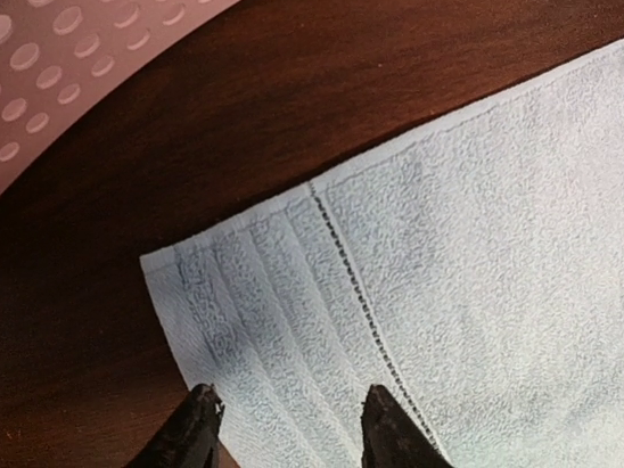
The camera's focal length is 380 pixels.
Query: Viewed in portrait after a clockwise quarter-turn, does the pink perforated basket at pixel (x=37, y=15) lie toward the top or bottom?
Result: Top
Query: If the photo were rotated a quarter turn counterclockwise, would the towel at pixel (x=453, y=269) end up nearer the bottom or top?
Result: Top
